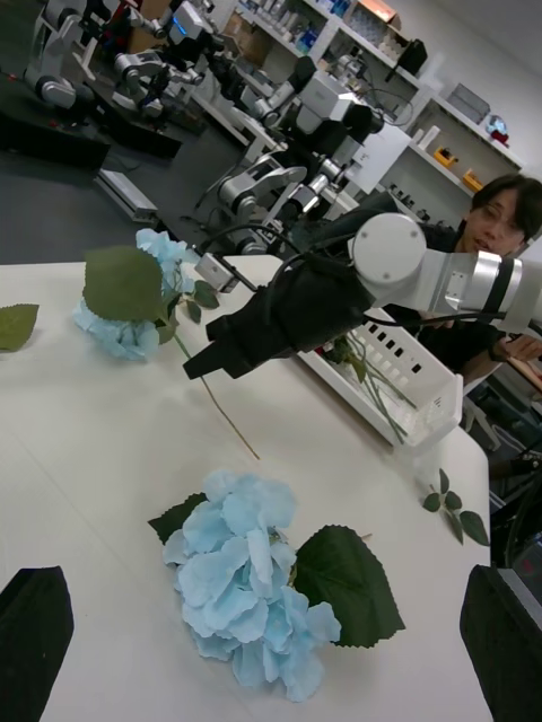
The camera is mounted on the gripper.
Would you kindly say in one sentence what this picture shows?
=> A robot arm reaches over a white table with blue flowers and a white basket on it, while a person looks on from the right.
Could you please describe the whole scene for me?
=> Artificial-looking pale blue flowers with green leaves lie on a white table, and a robot arm with a black gripper reaches in over them. A white basket holding some stems sits near the table's edge, and a person is at the right. More robot arms and shelves of supplies fill the background.
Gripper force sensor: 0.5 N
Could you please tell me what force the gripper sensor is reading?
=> 0.5 N
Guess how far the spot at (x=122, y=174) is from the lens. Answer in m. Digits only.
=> 2.81
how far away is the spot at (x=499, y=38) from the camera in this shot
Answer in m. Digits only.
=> 4.62
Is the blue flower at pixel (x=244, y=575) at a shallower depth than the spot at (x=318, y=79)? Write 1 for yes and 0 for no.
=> 1
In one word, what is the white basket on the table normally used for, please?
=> Storage
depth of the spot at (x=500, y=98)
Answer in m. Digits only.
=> 4.77
